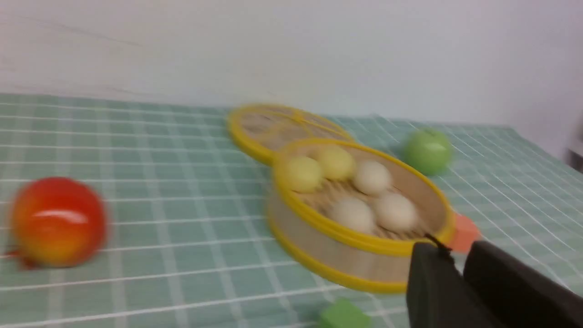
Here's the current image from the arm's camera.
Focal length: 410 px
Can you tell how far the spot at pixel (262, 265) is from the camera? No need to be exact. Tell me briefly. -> I'd estimate 423 millimeters.
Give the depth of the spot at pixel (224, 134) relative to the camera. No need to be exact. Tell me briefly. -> Somewhere near 667 millimeters.
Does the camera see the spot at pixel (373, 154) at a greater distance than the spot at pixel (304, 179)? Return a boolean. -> True
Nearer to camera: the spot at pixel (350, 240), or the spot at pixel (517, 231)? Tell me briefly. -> The spot at pixel (350, 240), by the look of it.
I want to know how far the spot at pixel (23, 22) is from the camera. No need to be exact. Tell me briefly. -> Estimated at 575 millimeters.
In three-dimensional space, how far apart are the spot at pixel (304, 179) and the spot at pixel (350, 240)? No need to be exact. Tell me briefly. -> ~122 millimeters
